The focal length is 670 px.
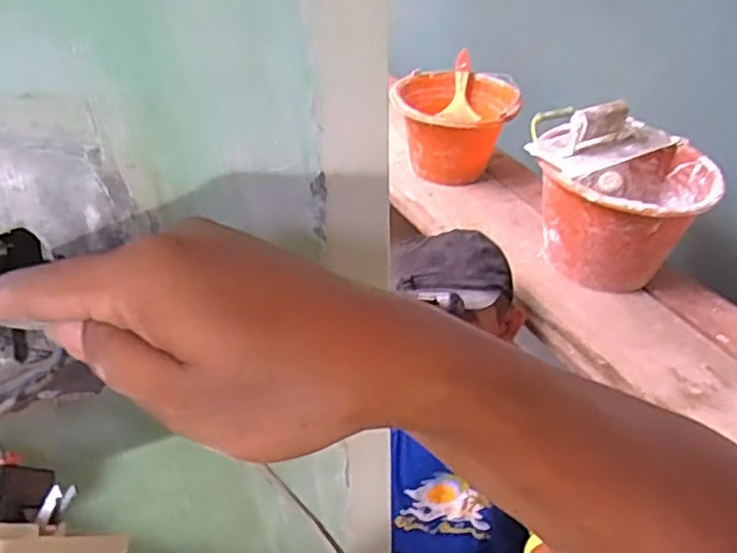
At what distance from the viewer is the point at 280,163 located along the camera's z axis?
0.269 m

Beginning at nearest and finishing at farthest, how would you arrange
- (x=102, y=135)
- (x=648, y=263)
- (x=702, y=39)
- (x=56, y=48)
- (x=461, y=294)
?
(x=56, y=48)
(x=102, y=135)
(x=461, y=294)
(x=648, y=263)
(x=702, y=39)

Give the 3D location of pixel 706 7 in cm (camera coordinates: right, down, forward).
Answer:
(69.5, -55.4, 137.6)

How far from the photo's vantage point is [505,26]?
6.621ft

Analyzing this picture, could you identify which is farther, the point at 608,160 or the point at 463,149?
the point at 463,149

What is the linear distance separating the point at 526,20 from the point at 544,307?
1.167 metres

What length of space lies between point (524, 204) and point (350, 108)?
108.8 cm

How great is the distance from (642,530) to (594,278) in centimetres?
87.4

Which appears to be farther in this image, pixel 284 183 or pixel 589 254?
pixel 589 254

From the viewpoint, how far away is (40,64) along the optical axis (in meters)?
0.211

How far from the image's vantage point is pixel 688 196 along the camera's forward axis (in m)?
1.091

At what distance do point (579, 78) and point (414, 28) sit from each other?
1.924 feet

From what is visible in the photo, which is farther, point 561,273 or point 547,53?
point 547,53

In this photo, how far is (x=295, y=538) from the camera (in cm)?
44.2

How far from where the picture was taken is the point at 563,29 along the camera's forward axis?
6.050 feet

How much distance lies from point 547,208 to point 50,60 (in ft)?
3.182

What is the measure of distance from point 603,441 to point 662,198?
100.0 centimetres

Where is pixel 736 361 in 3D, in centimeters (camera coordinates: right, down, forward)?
(54.7, 12.6, 99.6)

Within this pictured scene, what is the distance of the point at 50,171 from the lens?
233 mm

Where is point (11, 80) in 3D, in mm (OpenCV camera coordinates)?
(-112, -61, 210)

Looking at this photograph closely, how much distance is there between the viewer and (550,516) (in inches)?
10.31

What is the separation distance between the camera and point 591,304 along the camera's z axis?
1.070m

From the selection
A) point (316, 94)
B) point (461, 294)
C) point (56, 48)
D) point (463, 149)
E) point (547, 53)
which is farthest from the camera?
point (547, 53)
